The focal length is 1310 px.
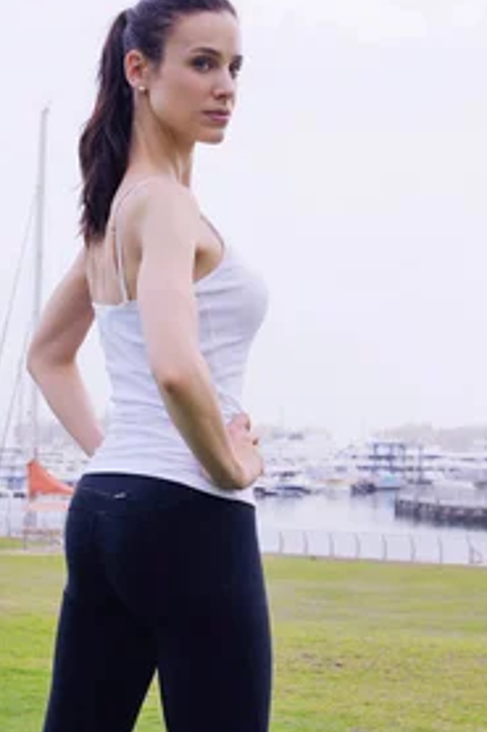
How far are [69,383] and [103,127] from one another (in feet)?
1.84

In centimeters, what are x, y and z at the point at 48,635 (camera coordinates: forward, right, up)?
(1038, -156, -216)

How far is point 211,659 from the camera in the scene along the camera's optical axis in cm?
219

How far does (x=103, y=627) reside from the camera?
230 cm

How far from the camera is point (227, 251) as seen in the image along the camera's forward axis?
229 centimetres

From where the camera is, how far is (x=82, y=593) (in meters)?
2.30

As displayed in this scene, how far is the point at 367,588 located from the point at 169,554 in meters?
18.3

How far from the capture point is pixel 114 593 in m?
2.26

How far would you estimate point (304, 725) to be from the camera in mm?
6646

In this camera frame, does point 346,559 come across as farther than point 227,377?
Yes

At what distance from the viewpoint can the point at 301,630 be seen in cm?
1187

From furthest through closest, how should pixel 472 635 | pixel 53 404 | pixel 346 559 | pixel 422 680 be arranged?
1. pixel 346 559
2. pixel 472 635
3. pixel 422 680
4. pixel 53 404

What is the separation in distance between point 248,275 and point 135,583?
1.85ft

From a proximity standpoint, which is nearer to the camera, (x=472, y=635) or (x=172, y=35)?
(x=172, y=35)

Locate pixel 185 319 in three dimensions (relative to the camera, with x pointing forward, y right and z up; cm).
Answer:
(209, -9, 7)

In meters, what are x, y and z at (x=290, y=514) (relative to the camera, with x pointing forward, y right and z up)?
(68.64, 2.50, -7.86)

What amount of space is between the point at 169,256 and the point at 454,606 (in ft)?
51.4

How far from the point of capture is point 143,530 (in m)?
2.17

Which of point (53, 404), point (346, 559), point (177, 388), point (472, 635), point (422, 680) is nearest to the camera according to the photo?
point (177, 388)

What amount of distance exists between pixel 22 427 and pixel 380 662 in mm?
32308

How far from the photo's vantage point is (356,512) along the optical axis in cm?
7645

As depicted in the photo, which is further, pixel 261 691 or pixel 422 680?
pixel 422 680

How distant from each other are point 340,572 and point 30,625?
510 inches
